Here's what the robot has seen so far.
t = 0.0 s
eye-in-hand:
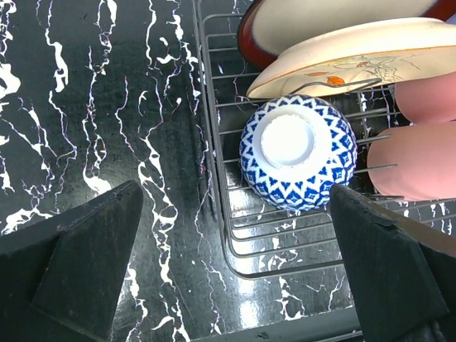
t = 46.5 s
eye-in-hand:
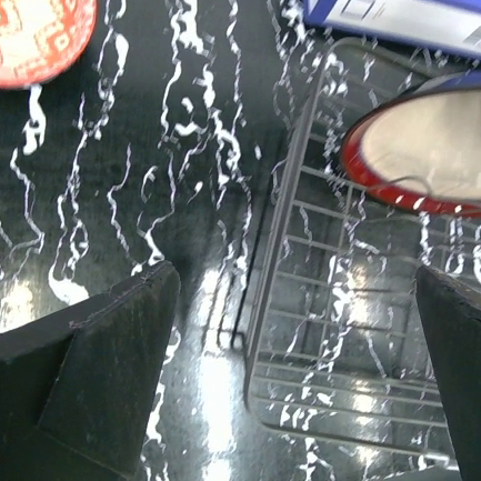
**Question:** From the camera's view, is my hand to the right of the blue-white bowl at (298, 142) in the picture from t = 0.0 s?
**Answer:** No.

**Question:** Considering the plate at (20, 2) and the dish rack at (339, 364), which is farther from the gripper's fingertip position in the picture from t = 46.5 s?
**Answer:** The plate.

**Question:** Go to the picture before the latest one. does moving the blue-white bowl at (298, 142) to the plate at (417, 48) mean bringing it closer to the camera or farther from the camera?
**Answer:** Closer.

